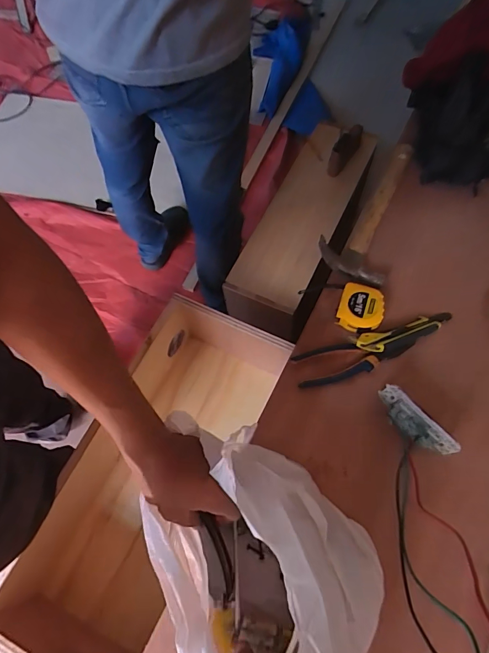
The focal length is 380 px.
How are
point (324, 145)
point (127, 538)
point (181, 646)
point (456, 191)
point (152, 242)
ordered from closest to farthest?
point (181, 646) → point (456, 191) → point (127, 538) → point (324, 145) → point (152, 242)

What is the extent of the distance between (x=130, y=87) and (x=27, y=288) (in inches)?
19.96

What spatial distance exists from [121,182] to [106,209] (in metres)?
0.46

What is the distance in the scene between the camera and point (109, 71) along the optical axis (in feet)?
1.99

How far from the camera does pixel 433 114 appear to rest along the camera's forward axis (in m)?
0.69

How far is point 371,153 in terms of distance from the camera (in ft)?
3.26

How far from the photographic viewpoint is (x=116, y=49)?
0.58m

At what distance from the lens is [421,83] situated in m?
0.71

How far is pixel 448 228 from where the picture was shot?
27.11 inches

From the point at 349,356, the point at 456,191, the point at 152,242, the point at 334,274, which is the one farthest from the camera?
the point at 152,242

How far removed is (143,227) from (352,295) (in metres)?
0.80

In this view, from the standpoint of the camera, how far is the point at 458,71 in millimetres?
662

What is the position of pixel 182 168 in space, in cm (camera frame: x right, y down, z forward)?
(-13.3, -34.0, 82.0)

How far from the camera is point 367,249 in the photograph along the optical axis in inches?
25.14

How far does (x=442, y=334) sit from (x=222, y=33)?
581 mm

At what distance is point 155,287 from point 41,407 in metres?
0.60

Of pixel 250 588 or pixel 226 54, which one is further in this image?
pixel 226 54

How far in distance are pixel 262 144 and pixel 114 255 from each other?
0.77 m

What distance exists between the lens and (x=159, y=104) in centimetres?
67.7

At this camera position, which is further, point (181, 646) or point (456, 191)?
point (456, 191)

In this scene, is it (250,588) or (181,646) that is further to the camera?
(250,588)

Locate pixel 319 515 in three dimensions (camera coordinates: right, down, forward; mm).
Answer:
(86, 217, 436)

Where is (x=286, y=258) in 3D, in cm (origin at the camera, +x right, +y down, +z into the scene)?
(10.6, -17.2, 97.0)
